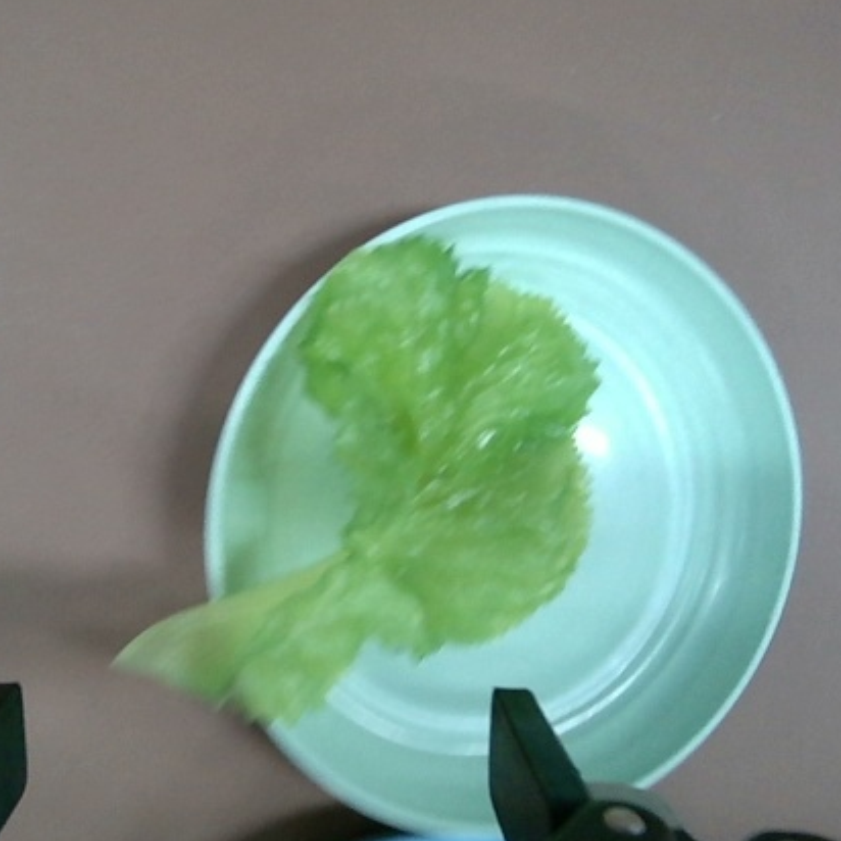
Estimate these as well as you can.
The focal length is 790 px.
(1) Is 'go right' good advice for getting the gripper to the lettuce at [464, 466], judging by the camera view?
Options: yes | no
Solution: yes
(2) To tow the green plate at [709, 448] toward the nearer side edge of the picture, do you pull it left?
Options: no | yes
Solution: no
(3) Would the green plate at [709, 448] appear on the right or left if this photo were shown unmirrored?
Options: right | left
Solution: right
